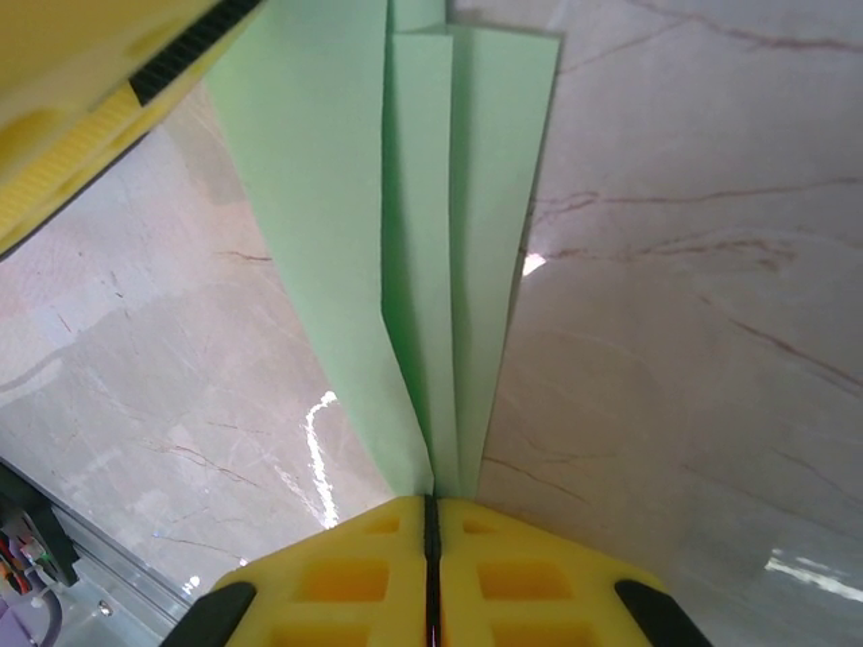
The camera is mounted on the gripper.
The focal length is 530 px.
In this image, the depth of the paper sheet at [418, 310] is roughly 0.071 metres.
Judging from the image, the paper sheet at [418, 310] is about 0.053 metres long.
